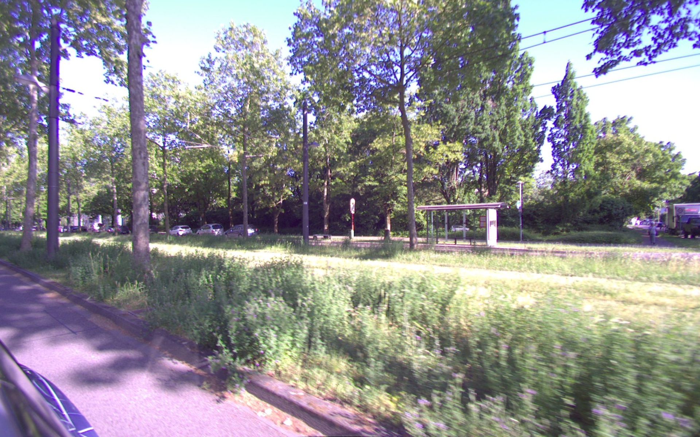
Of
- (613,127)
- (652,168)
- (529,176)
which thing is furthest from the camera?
(613,127)

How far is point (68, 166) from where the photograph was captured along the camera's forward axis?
157ft

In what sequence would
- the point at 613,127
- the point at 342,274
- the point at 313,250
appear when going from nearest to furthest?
the point at 342,274, the point at 313,250, the point at 613,127

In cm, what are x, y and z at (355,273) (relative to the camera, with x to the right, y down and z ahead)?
(30, 149, 987)

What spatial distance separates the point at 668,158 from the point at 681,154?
4.24 m

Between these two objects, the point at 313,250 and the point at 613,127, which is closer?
the point at 313,250

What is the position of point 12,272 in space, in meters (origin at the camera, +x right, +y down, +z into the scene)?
(-10.80, 1.74, 11.81)

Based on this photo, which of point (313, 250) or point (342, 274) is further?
point (313, 250)

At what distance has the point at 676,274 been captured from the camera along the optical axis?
338 inches

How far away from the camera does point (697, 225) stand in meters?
33.1

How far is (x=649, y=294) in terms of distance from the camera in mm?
6556

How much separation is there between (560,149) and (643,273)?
84.1ft

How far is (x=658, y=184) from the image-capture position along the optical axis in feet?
111

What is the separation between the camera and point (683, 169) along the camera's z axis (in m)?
38.7

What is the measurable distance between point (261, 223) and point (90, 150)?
21.9 m

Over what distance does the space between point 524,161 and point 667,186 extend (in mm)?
12805

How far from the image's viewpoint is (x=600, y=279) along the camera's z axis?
28.0ft

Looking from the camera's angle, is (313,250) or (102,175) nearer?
(313,250)

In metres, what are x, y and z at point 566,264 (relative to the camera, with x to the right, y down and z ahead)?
(6.34, 1.33, 10.40)

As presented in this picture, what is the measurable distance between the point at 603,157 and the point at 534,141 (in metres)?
9.28

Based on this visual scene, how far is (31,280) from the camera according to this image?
32.1 feet

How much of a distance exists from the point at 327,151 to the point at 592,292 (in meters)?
26.5

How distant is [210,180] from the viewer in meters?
46.4
